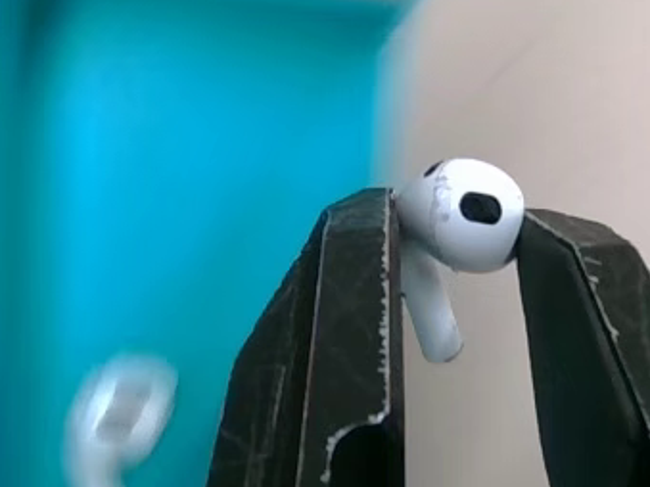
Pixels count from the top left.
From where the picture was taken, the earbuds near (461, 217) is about nine centimetres away.
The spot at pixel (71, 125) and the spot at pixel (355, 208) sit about eight centimetres from each other.
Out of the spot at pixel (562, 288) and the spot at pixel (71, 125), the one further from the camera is the spot at pixel (71, 125).
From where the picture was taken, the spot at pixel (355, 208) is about nine centimetres away.
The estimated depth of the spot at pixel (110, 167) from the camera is fifteen centimetres.
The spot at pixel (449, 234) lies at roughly nine centimetres from the camera.
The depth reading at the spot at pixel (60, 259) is fifteen centimetres.
